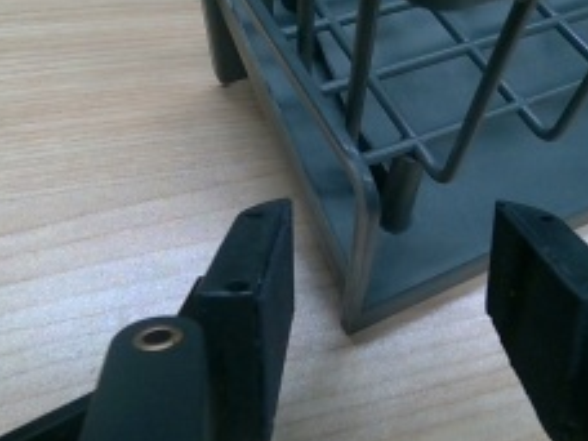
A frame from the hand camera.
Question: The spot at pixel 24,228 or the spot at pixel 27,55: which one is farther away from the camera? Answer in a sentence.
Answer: The spot at pixel 27,55 is the more distant one.

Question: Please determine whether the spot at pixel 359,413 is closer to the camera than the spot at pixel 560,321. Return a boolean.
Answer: false

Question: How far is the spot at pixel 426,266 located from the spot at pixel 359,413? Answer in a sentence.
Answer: It comes to 3.8 cm.

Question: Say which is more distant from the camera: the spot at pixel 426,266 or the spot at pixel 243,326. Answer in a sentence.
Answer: The spot at pixel 426,266 sits farther back.

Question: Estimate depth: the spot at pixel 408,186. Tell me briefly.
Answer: Maybe 10.5 cm.

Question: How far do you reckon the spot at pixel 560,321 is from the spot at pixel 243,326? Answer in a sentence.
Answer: That's roughly 4.2 cm.

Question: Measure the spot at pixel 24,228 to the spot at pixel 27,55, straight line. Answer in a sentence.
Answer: I get 6.5 cm.

